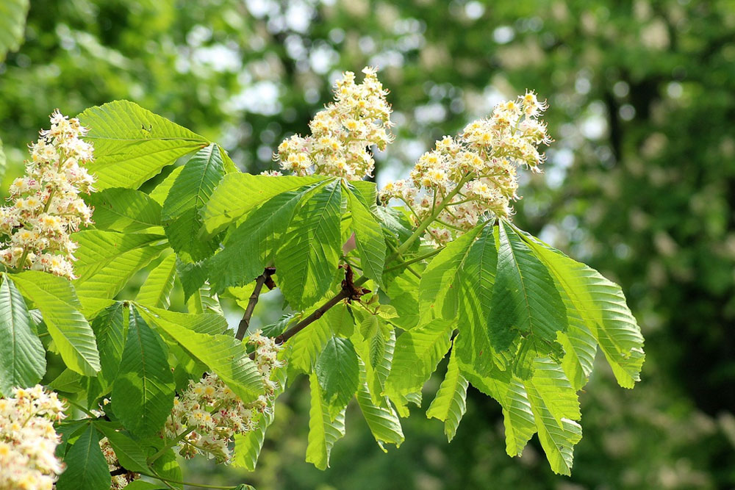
**Report the point-to-point distance between the drooping leaf at x=142, y=380 and the white flower panicle at x=474, y=170.**
400 mm.

**Would a ruler show the white flower panicle at x=474, y=170 as wider than 70 mm? (Y/N)**
Y.

**width check, the green leaflet at x=524, y=303 vs 130 mm: is it wider
(Y/N)**
N.

**Depth to the green leaflet at x=524, y=303, please.**
1174 mm.

